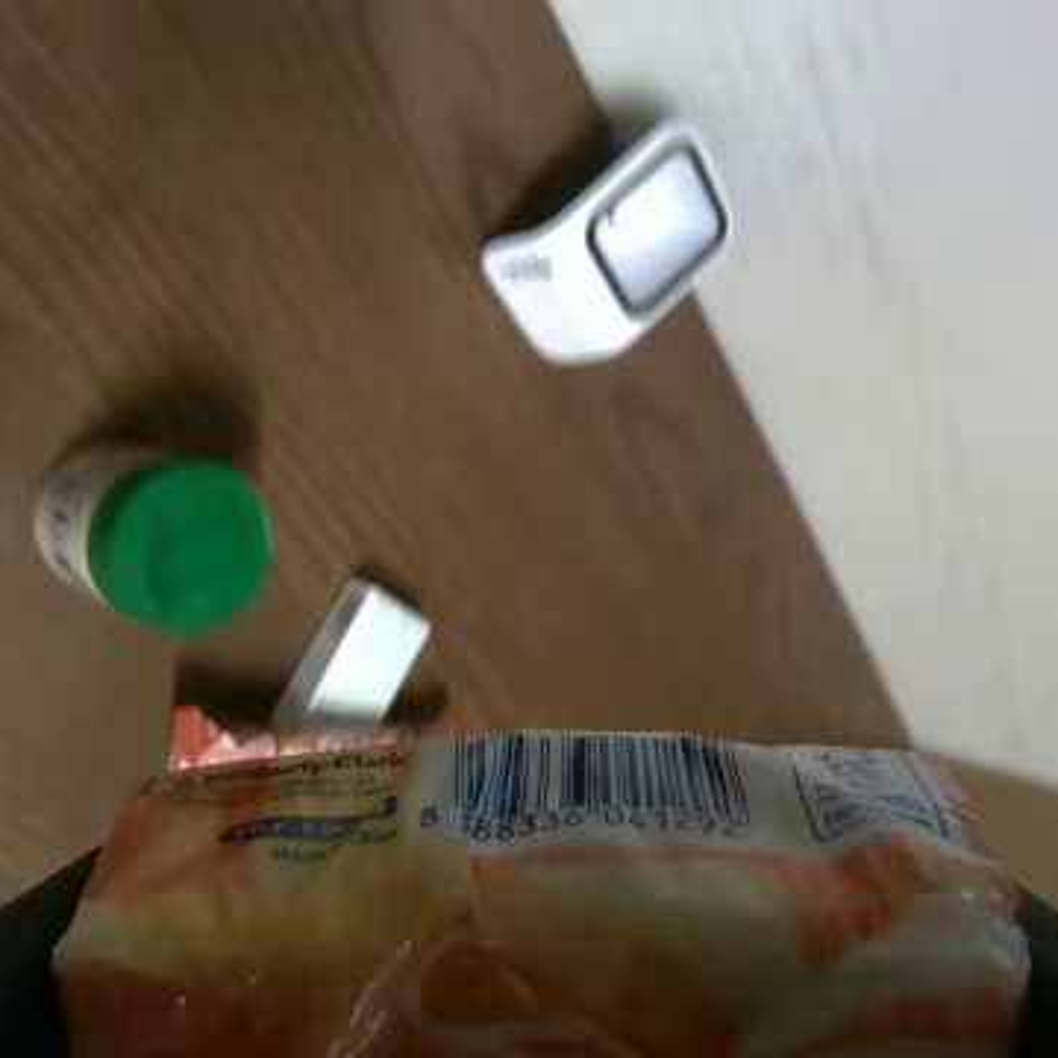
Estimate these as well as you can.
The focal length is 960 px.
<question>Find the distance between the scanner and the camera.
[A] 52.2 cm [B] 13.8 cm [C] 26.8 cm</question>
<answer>A</answer>
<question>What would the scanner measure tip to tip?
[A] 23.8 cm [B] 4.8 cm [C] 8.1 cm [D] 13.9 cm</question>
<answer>D</answer>
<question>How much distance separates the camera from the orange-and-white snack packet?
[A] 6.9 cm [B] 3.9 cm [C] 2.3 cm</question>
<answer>A</answer>
